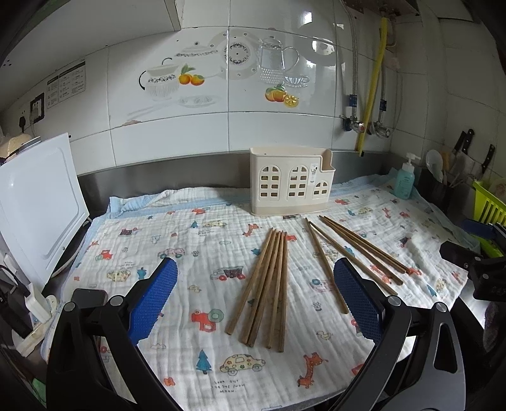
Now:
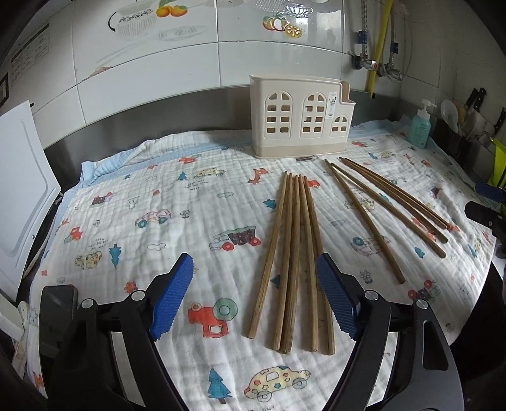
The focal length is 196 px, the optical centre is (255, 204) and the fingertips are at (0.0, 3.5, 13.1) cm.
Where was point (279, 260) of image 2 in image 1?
[255, 290]
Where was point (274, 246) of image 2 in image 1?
[253, 280]
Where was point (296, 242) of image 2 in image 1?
[269, 279]
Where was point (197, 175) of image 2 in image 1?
[206, 225]
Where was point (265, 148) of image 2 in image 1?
[259, 208]
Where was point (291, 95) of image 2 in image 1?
[280, 168]
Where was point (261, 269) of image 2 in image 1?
[242, 294]
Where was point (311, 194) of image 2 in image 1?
[287, 246]
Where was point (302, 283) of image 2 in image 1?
[268, 305]
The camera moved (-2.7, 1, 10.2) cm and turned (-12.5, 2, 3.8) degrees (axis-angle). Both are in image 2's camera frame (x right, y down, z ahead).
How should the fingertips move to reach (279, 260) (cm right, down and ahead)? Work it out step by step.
Match in image 1: (255, 290)
Lens distortion: small
With the camera's turn undone = (255, 290) rotated by (12.5, -2, -3.8) degrees = (252, 243)
Parallax in x = 252 - 279 = -27 px
Pixels from centre = 252 - 255 = -3 px
Depth = (focal length · move right - pixels from centre · move ahead) / parallax = (196 · (-2.7) - (-3) · 10.2) / (-27) = (-529.2 - (-30.6)) / (-27) = -498.6 / (-27) = 18.5 cm
Right of the camera ≈ 2.3 cm
Down from the camera ≈ 5.5 cm
Offset = (right, down, depth) - fingertips = (2.3, 5.5, 18.5) - (0.0, 3.5, 13.1) = (2.3, 2.0, 5.4) cm
Would closing now pinch that exact spot? no
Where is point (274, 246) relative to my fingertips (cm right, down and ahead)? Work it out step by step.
Match in image 1: (253, 280)
Lens distortion: small
With the camera's turn undone = (253, 280) rotated by (12.5, -2, -3.8) degrees = (250, 234)
Parallax in x = 250 - 274 = -24 px
Pixels from centre = 250 - 255 = -5 px
Depth = (focal length · move right - pixels from centre · move ahead) / parallax = (196 · (-2.7) - (-5) · 10.2) / (-24) = (-529.2 - (-51)) / (-24) = -478.2 / (-24) = 19.9 cm
Right of the camera = (x - centre x) · depth / focal length = (274 - 255) · 19.9 / 196 = 1.9 cm
Down from the camera = (y - centre y) · depth / focal length = (246 - 204) · 19.9 / 196 = 4.3 cm
Offset = (right, down, depth) - fingertips = (1.9, 4.3, 19.9) - (0.0, 3.5, 13.1) = (1.9, 0.8, 6.8) cm
Would closing now pinch that exact spot? no
